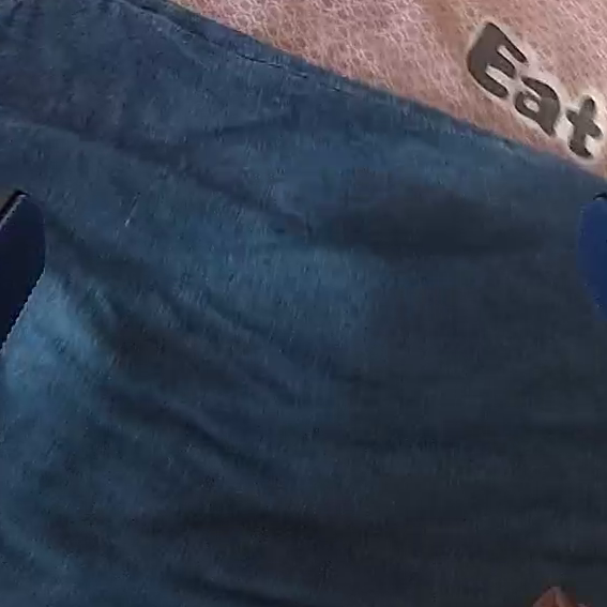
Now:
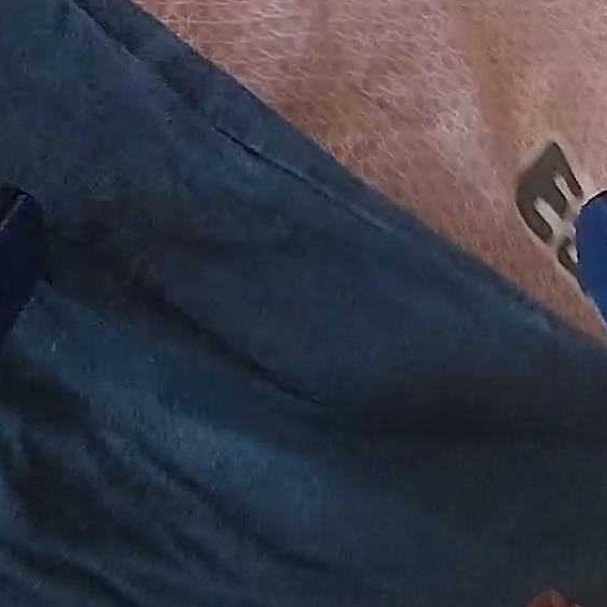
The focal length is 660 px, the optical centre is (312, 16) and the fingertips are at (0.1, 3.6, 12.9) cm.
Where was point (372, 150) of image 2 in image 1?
[342, 50]
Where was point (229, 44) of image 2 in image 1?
out of view
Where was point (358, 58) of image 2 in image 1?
out of view
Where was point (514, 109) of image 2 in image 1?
[452, 5]
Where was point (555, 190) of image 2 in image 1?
[500, 57]
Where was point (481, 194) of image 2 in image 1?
[437, 67]
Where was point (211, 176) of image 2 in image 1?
[223, 76]
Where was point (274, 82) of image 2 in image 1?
[256, 13]
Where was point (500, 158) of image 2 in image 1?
[447, 40]
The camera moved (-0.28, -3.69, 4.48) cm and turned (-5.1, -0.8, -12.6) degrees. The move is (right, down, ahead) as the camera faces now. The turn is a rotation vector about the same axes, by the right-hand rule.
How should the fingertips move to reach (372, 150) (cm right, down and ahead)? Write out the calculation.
Match in image 1: (342, 50)
Lens distortion: small
Without the rotation = (342, 50) rotated by (5.1, 0.8, 12.6) degrees = (349, -2)
Parallax in y = -2 - 150 = -152 px
Pixels from centre = -2 - 16 = -18 px
Depth = (focal length * move down - pixels from centre * move ahead) / parallax = (660 * (-3.69) - (-18) * 4.48) / (-152) = (-2435.4 - (-80.64)) / (-152) = -2354.76 / (-152) = 15.5 cm
Right of the camera = (x - centre x) * depth / focal length = (372 - 312) * 15.5 / 660 = 1.4 cm
Down from the camera = (y - centre y) * depth / focal length = (150 - 16) * 15.5 / 660 = 3.1 cm
Offset = (right, down, depth) - fingertips = (1.4, 3.1, 15.5) - (0.1, 3.6, 12.9) = (1.3, -0.5, 2.6) cm
Between the fingers? no
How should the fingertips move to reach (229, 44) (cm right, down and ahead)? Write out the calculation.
Match in image 1: out of view, so can't triangulate
Depth: about 15.9 cm
Right of the camera = (x - centre x) * depth / focal length = (229 - 312) * 15.9 / 660 = -2.0 cm
Down from the camera = (y - centre y) * depth / focal length = (44 - 16) * 15.9 / 660 = 0.7 cm
Offset = (right, down, depth) - fingertips = (-2.0, 0.7, 15.9) - (0.1, 3.6, 12.9) = (-2.1, -2.9, 3.0) cm
Between the fingers? no
